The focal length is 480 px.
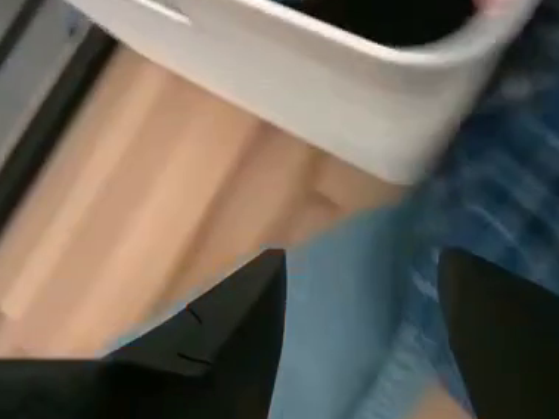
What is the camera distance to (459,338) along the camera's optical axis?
95mm

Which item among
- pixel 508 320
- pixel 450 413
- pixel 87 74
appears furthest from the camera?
pixel 87 74

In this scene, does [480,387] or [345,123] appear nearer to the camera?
[480,387]

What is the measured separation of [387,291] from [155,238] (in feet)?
0.580

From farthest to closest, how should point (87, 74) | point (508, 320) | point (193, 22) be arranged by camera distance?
1. point (87, 74)
2. point (193, 22)
3. point (508, 320)

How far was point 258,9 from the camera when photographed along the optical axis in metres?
0.121

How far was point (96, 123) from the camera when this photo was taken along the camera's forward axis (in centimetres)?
40.3

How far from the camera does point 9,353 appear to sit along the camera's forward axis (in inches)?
15.06

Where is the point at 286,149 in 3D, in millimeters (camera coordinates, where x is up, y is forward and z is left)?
(44, 355, -6)

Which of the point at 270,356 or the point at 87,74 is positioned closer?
the point at 270,356

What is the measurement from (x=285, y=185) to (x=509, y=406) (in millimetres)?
282

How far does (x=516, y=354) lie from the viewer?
71mm

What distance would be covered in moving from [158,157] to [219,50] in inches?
7.45

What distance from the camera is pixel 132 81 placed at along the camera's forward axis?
1.320 feet

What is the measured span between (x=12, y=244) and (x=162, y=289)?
0.140 meters

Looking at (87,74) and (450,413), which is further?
(87,74)

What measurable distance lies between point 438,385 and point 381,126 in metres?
0.198

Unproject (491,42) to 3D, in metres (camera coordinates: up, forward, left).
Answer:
(0.038, 0.103, -0.048)

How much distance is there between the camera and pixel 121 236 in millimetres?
376

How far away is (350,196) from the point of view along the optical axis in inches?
13.24

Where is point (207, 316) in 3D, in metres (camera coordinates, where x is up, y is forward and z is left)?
(-0.016, 0.075, 0.011)

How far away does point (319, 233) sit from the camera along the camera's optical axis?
335 mm
